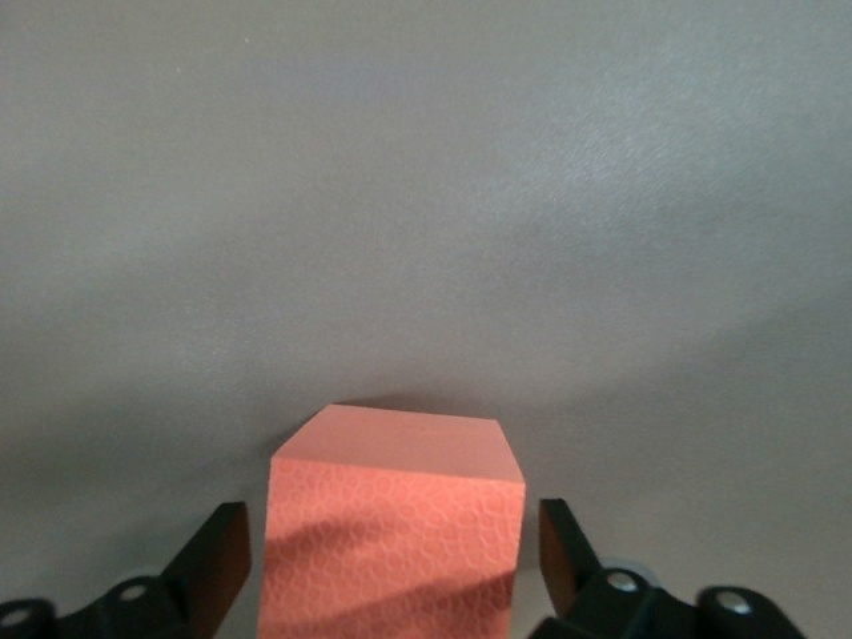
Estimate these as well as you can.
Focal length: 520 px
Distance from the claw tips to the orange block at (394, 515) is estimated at 48 millimetres.
